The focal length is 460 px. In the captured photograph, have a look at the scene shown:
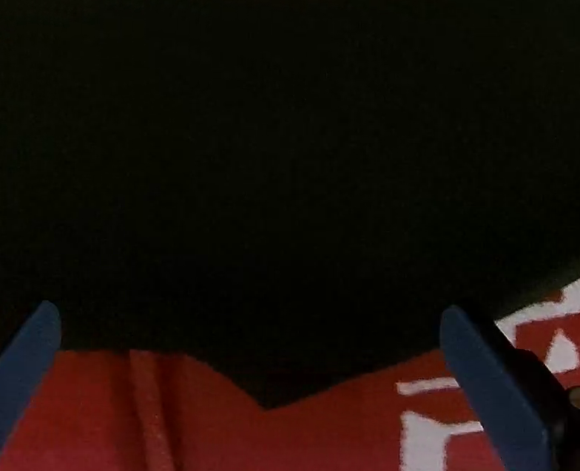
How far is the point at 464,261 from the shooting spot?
0.523ft

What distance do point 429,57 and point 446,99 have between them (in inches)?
0.67

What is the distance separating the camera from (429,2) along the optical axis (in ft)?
0.502

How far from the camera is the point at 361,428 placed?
170 millimetres

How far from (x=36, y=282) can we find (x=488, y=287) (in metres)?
0.175

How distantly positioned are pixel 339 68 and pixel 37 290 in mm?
146

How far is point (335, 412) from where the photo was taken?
0.169 metres

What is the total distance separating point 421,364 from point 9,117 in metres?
0.194

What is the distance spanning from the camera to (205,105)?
0.158 m

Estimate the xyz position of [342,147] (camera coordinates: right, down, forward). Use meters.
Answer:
(0.019, -0.031, 0.158)

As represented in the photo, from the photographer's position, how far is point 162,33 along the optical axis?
0.156 metres

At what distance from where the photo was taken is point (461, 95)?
155mm

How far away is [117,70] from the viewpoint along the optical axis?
15.8 centimetres

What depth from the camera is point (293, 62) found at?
0.156m

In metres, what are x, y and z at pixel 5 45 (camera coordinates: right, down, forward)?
(-0.123, -0.079, 0.156)

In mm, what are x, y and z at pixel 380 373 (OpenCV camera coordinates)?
(35, 54, 168)

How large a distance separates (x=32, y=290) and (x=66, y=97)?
3.14 inches

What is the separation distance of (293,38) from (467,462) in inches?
7.43
